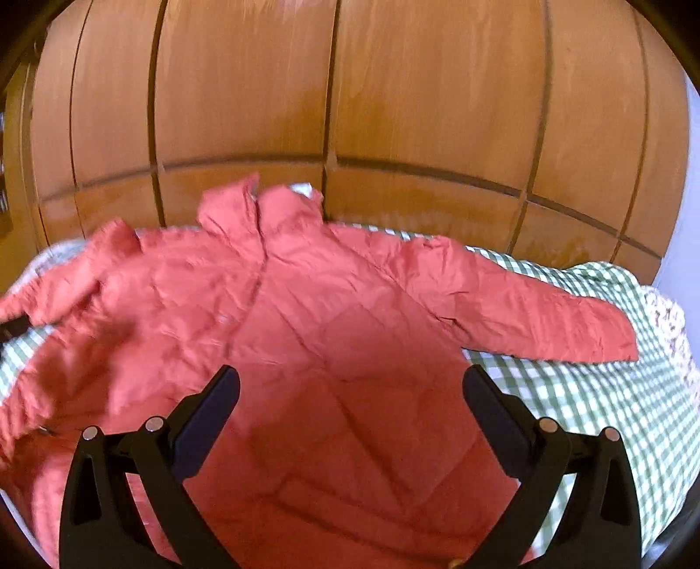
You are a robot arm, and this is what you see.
Query: Hey, which is nearer the camera, the point at x=136, y=404 or the point at x=213, y=348?
Result: the point at x=136, y=404
Query: Which is the more distant of the point at x=474, y=249 and the point at x=285, y=433?
Result: the point at x=474, y=249
Query: camera to the point at x=263, y=118 distance pls
Result: 15.8in
Query: What's the z-distance of the point at x=333, y=193 from the camera?
Result: 19.3in
Query: Find the real distance, not the image one, between the point at x=285, y=433 and the point at x=136, y=404.
Result: 4.9in
Query: Distance from the point at x=474, y=249 to the point at x=213, y=348?
Result: 18.7in
